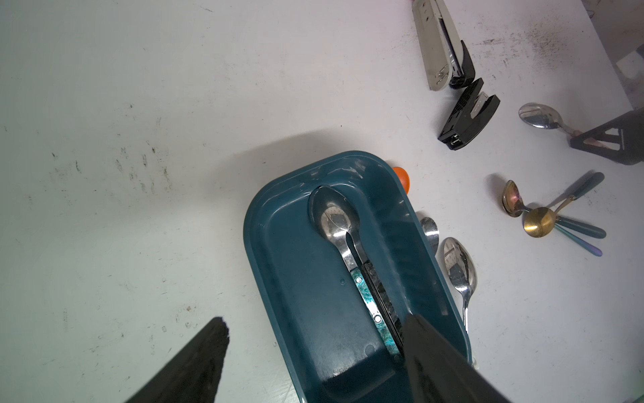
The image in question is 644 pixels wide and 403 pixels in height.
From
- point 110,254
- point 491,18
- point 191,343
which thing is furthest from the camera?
point 491,18

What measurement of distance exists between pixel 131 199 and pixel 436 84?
42.3 centimetres

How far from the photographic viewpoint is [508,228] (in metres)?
0.330

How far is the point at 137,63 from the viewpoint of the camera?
0.270 meters

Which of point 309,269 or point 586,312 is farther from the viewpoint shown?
point 586,312

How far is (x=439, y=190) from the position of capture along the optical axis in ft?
1.047

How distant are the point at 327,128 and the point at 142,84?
0.227 meters

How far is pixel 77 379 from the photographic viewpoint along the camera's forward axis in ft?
0.685

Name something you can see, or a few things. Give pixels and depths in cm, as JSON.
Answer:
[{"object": "steel spoon", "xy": [334, 220], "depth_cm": 26.1}]

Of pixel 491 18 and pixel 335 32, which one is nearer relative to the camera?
pixel 335 32

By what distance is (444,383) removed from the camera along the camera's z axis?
0.069 metres

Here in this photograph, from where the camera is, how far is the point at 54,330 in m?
0.212

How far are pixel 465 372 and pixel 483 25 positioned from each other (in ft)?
1.737

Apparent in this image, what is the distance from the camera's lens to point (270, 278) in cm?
23.7

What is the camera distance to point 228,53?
0.295 meters

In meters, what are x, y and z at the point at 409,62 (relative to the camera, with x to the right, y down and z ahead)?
(0.140, -0.197, 0.349)

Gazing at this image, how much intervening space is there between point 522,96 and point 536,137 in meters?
0.069

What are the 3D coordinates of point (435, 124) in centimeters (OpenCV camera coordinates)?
(17.4, -10.4, 33.7)
